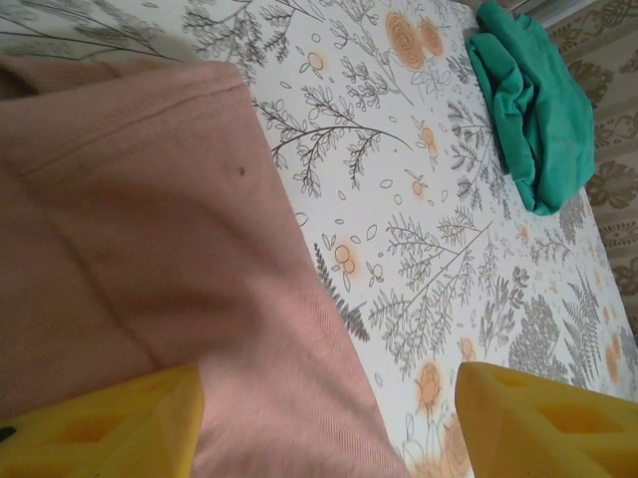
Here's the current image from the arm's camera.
Point [389, 288] or point [465, 218], farther from camera?
=> point [465, 218]
Give me the direct distance from point [498, 97] to point [465, 218].
=> approximately 5 in
How far does the camera sit from point [37, 22]?
=> approximately 4 in
Need the closer of point [509, 125] and point [291, 179] to the camera.
=> point [291, 179]
Could you estimate how far point [498, 97] is from the camera?
=> approximately 12 in
